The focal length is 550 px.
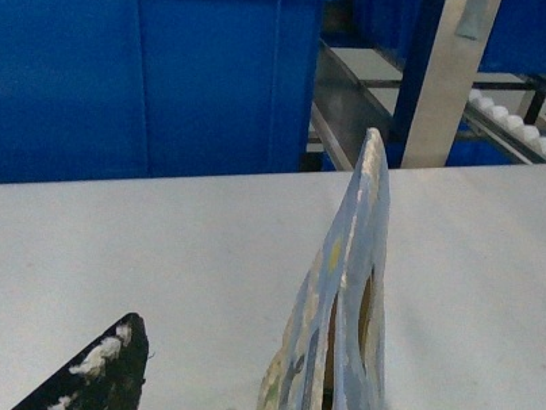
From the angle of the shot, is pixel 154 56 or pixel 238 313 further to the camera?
pixel 154 56

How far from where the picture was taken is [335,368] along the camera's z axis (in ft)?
0.379

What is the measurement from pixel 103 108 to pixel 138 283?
169 mm

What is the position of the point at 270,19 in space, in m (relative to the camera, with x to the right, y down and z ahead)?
(-0.001, -0.139, 0.410)

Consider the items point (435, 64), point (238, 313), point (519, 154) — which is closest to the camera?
point (238, 313)

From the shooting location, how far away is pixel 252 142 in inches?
18.24

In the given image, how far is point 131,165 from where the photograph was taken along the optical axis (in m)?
0.458

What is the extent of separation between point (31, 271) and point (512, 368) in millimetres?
276

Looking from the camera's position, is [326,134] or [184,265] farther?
[326,134]

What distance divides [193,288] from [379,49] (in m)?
0.743

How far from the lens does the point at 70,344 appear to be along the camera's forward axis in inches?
11.41

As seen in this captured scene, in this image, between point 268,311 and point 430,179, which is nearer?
point 268,311

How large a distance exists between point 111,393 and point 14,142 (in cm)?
39.8

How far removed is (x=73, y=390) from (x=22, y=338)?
9.37 inches

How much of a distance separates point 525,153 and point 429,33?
0.323 meters

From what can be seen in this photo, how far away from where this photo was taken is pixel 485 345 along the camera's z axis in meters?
0.296

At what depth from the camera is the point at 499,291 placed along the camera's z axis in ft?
1.079

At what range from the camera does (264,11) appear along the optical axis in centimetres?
40.6

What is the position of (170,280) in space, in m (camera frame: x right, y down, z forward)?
(-0.059, 0.044, 0.324)

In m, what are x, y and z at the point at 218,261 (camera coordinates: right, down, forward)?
(-0.033, 0.035, 0.337)

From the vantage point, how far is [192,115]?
1.458 ft

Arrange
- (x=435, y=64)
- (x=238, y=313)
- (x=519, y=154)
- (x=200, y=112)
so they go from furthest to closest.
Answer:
(x=519, y=154), (x=200, y=112), (x=435, y=64), (x=238, y=313)

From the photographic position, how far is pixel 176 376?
0.906 ft
